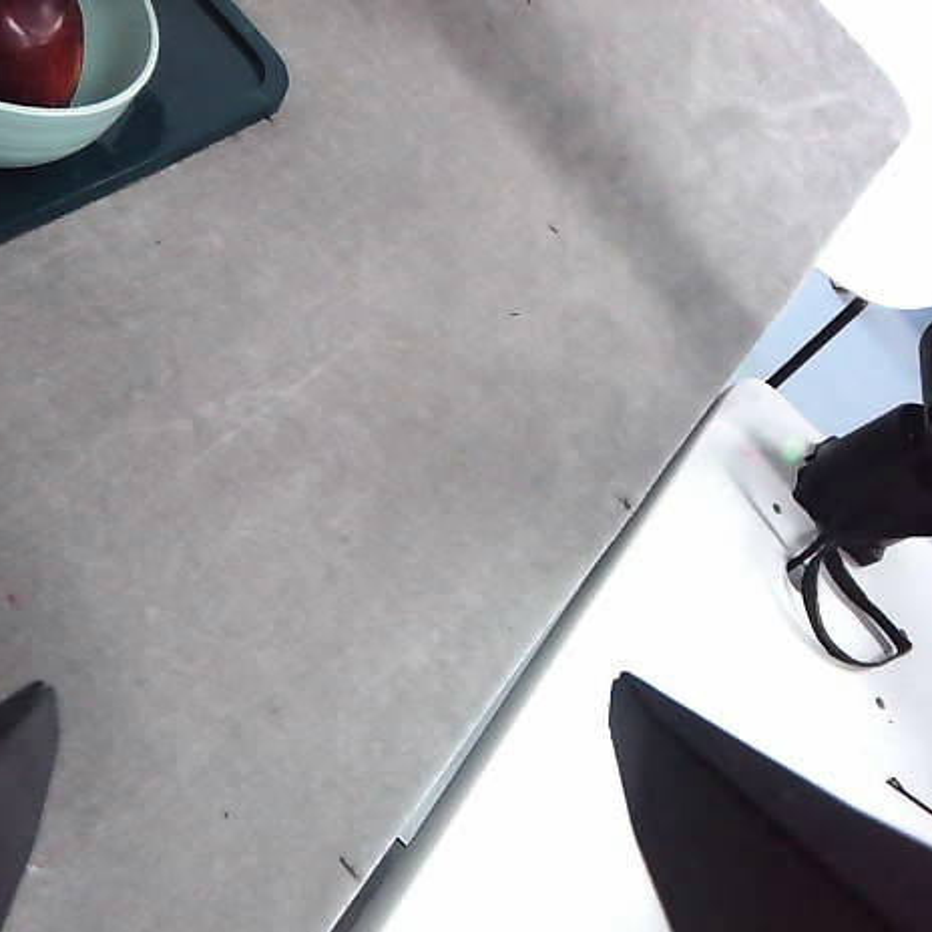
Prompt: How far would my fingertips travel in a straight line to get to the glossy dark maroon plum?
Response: approximately 283 mm

